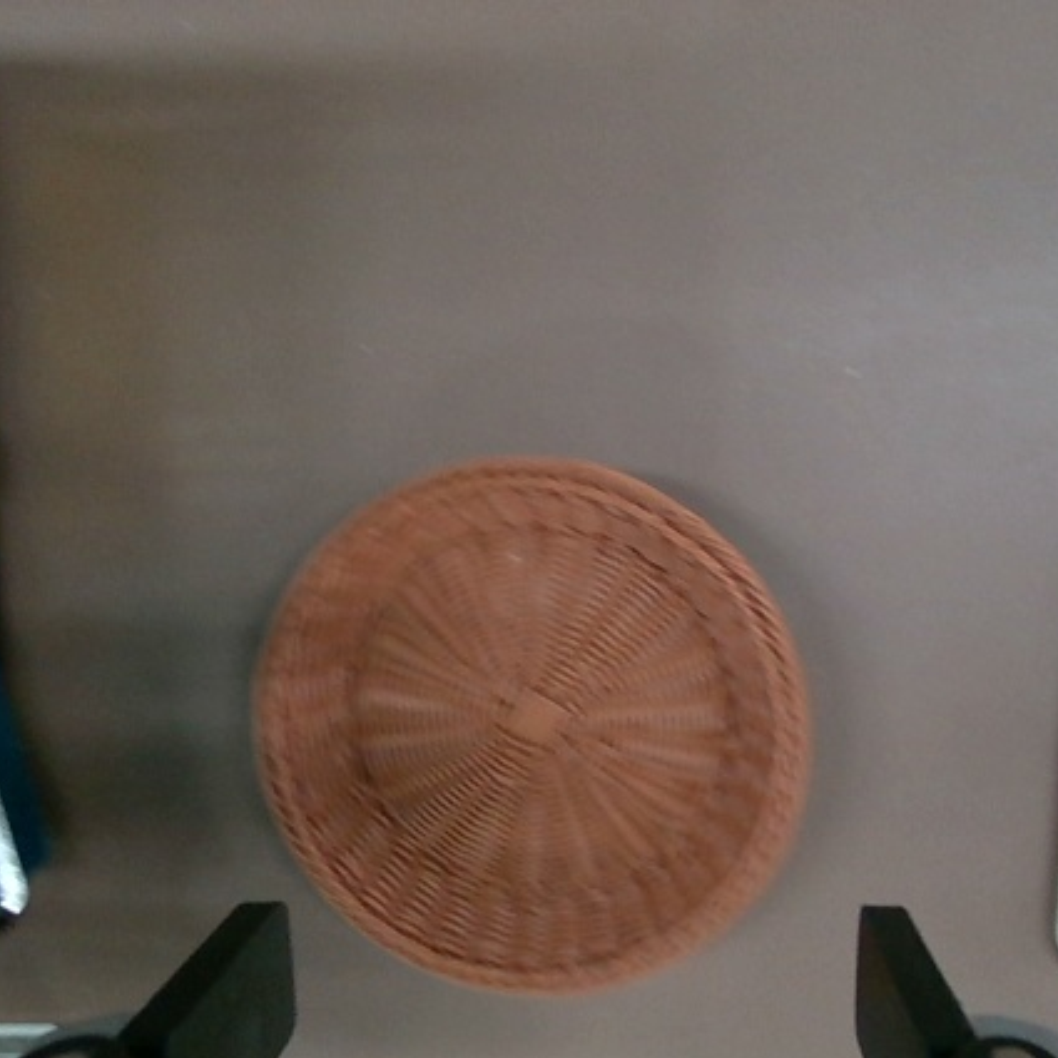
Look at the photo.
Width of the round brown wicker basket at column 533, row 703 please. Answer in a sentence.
Side to side, the width of the round brown wicker basket at column 533, row 703 is about 29.1 cm.
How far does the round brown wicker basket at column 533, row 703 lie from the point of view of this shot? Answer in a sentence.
The z-distance from the camera to the round brown wicker basket at column 533, row 703 is 54.5 cm.
